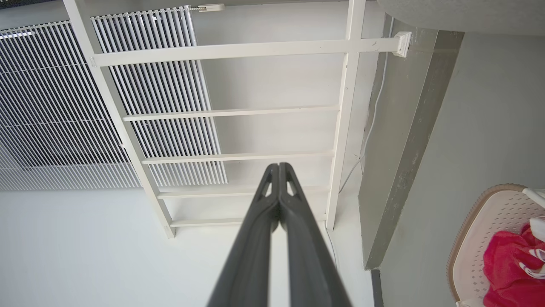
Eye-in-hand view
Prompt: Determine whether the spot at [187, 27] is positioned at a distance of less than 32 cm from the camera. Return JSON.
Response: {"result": false}

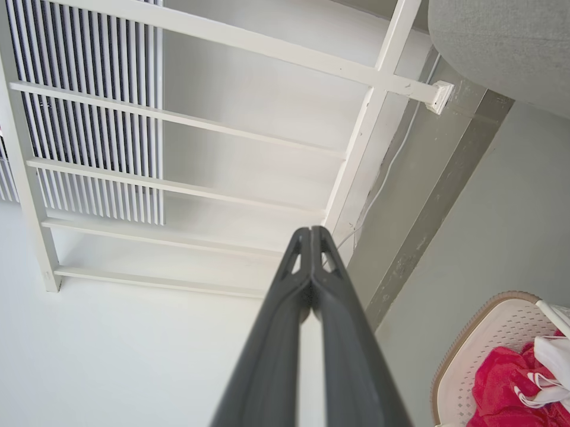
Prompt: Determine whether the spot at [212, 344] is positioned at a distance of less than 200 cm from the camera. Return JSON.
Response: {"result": true}

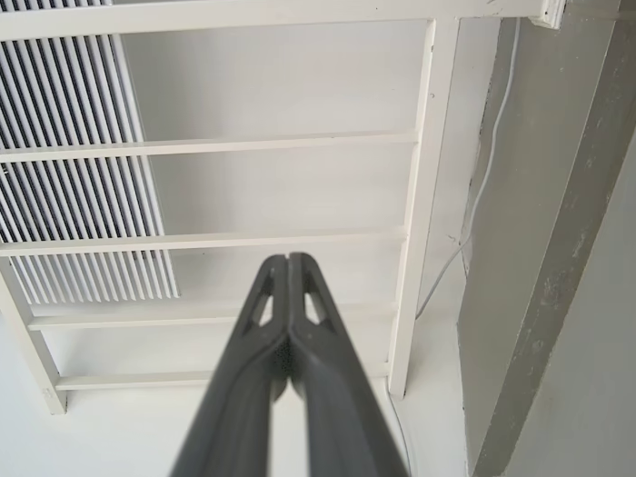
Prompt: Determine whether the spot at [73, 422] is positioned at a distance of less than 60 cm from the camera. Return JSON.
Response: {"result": false}

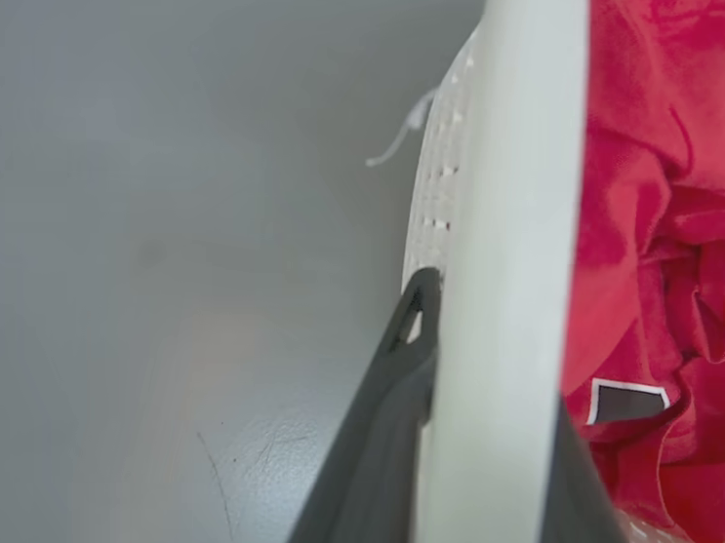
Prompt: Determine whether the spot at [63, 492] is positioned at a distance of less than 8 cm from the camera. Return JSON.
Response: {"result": false}

